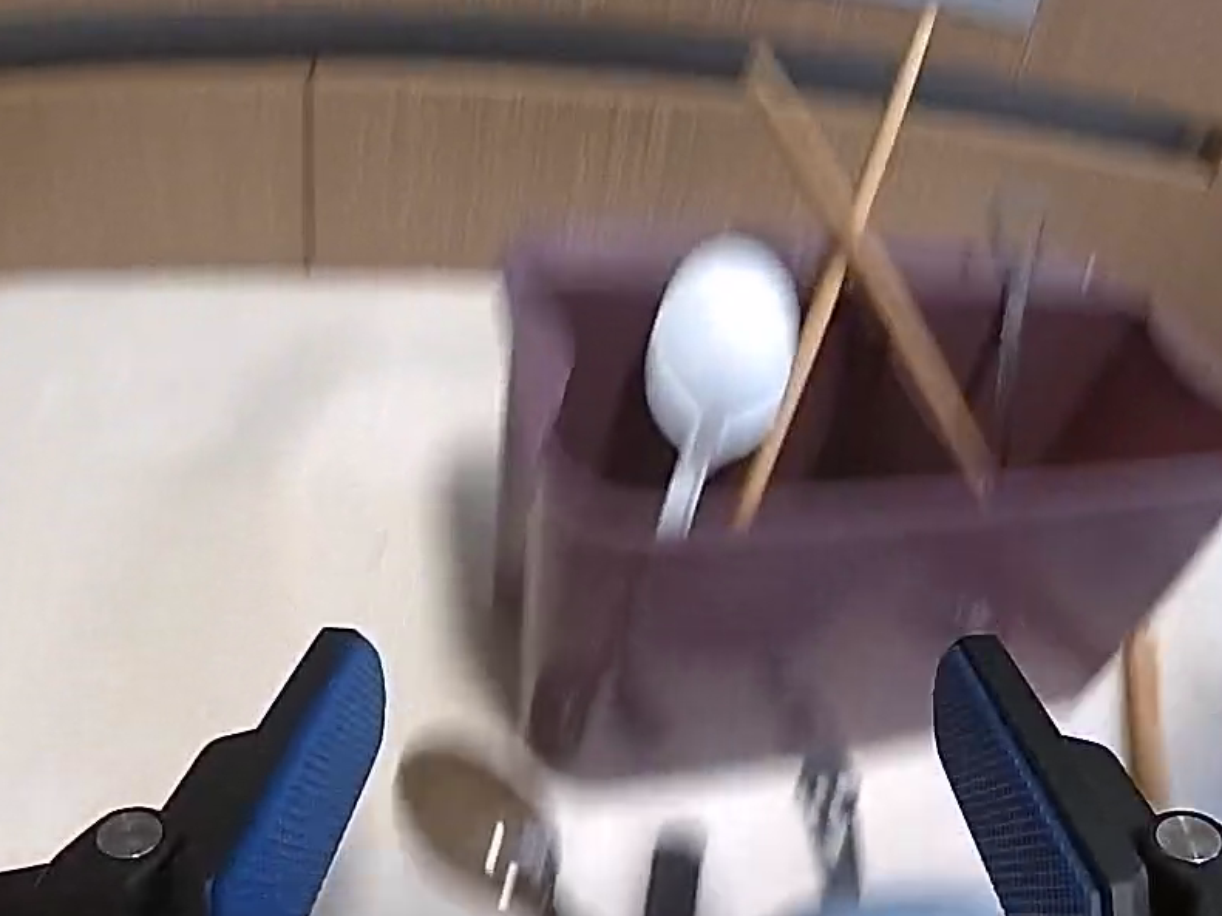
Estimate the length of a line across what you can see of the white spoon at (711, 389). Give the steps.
Real size ≈ 3.4 cm
Edge pixels: (643, 372), (783, 407)
Size in the image = √((783 − 643)² + (407 − 372)²) = 144 px
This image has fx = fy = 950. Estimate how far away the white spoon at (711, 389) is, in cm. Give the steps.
Distance = focal length × real size / size in the image = 950 × 3.4 / 144 = 22.4 cm
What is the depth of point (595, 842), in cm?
21.1
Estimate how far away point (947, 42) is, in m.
0.363
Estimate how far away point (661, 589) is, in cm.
16.8
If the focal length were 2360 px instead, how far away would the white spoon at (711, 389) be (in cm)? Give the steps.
Distance = focal length × real size / size in the image = 2360 × 3.4 / 144 = 55.7 cm
